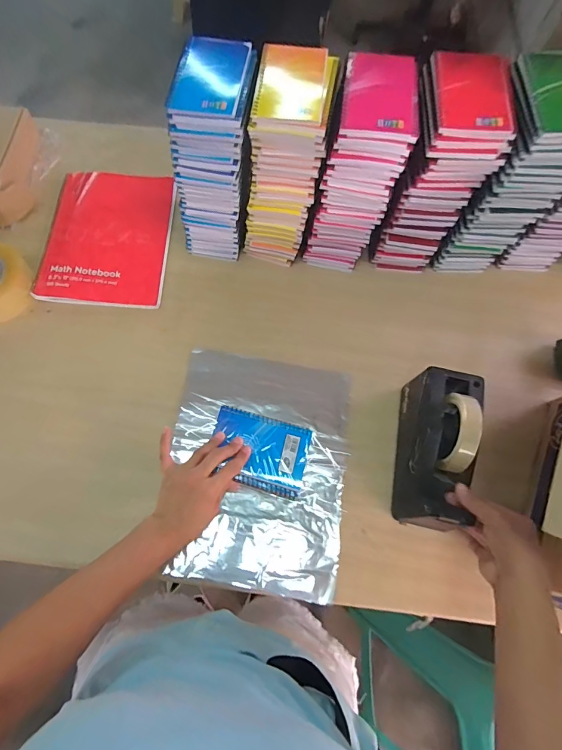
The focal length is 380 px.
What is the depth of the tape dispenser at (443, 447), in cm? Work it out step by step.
Edges: (444, 368), (429, 528)
Real span ≈ 21.3 cm
Apparent span = √((444 − 429)² + (528 − 368)²) = 161 px
Depth = focal length × real span ÷ apparent span = 380 × 21.3 ÷ 161 = 50.3 cm
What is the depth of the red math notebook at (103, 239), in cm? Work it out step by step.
Edges: (46, 242), (168, 241)
Real span ≈ 21.9 cm
Apparent span = √((168 − 46)² + (242 − 241)²) = 122 px
Depth = focal length × real span ÷ apparent span = 380 × 21.9 ÷ 122 = 68.2 cm
